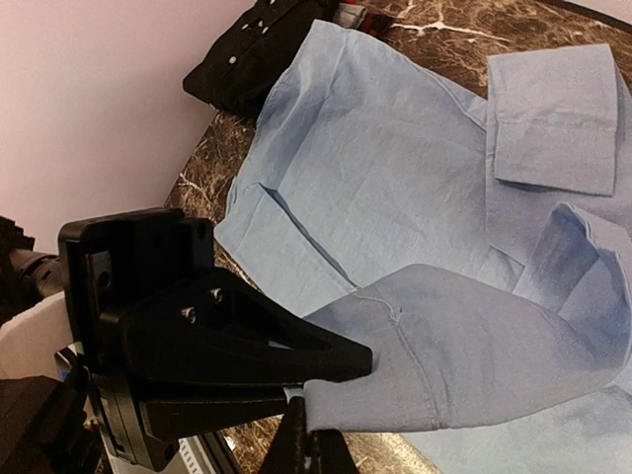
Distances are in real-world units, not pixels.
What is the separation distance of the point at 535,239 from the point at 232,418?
252 mm

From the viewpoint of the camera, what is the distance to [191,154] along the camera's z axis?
0.698 m

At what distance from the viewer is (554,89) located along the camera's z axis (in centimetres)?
23.1

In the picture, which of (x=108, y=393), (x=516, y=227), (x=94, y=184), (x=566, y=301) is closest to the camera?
(x=108, y=393)

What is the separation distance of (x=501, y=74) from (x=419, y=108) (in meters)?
0.099

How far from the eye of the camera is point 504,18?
294mm

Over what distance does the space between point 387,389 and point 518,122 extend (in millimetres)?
263

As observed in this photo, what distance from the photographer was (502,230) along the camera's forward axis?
251mm

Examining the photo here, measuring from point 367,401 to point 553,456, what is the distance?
8.48 inches

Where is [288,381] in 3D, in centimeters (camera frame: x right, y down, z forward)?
(-0.6, 4.4, 9.8)

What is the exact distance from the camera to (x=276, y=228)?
426 millimetres

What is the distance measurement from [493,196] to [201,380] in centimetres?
26.5

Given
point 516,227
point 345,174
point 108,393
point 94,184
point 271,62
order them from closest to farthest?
1. point 108,393
2. point 516,227
3. point 345,174
4. point 271,62
5. point 94,184

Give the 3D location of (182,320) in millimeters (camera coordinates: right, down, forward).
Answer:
(-38, 25, 97)

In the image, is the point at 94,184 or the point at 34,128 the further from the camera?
the point at 94,184

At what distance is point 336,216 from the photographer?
0.379 metres

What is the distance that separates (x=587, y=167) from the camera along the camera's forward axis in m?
0.203

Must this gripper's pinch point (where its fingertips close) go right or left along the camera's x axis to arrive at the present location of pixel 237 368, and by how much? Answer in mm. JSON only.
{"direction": "left", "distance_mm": 21}

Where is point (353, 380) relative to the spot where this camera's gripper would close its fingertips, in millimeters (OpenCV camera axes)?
(15, -6, 9)

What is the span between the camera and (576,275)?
202 millimetres

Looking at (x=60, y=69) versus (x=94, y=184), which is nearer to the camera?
(x=60, y=69)

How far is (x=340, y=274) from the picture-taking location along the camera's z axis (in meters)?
0.355

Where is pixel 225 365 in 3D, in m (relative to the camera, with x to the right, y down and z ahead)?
(-0.024, 0.038, 0.093)

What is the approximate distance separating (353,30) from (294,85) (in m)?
0.104

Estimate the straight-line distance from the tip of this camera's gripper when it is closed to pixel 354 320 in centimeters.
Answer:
5.8

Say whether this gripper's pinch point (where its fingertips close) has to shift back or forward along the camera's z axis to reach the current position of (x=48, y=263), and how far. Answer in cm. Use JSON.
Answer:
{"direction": "forward", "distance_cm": 3.4}

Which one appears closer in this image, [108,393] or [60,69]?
[108,393]
